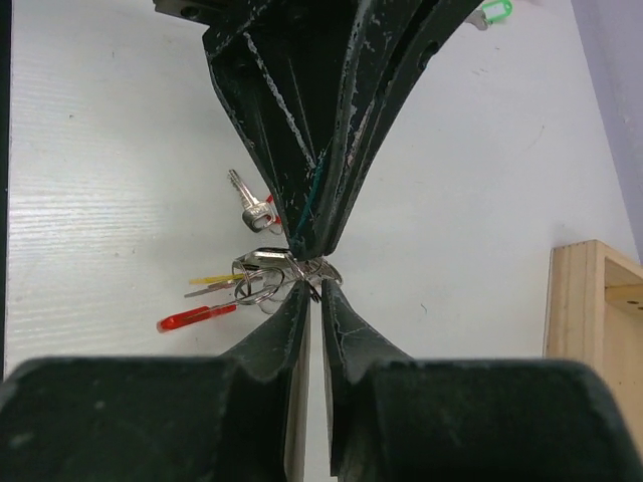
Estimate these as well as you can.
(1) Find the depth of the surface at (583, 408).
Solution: I'd estimate 0.032 meters.
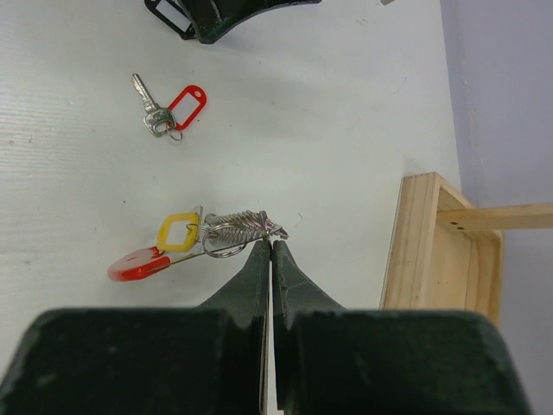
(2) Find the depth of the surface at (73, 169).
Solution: I'd estimate 0.239 meters.
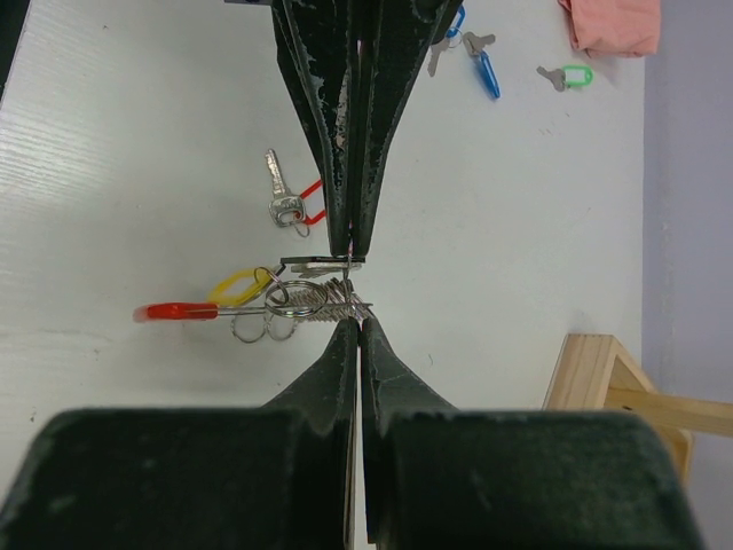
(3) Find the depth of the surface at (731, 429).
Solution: I'd estimate 0.427 meters.
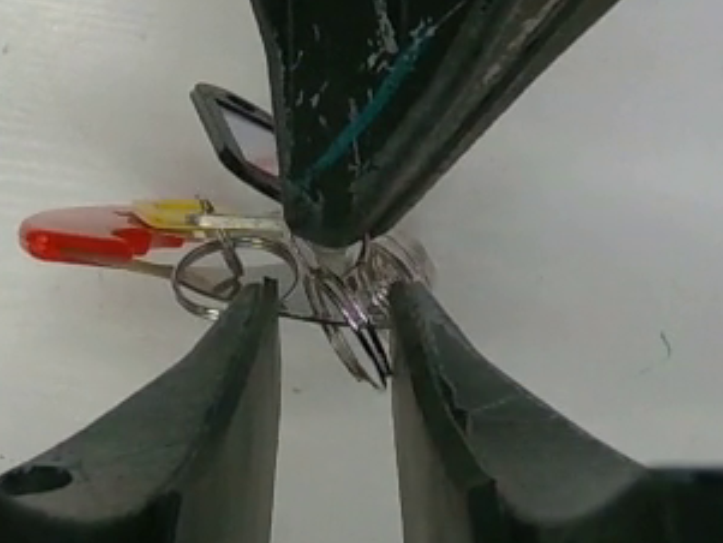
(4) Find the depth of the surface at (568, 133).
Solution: I'd estimate 0.322 meters.
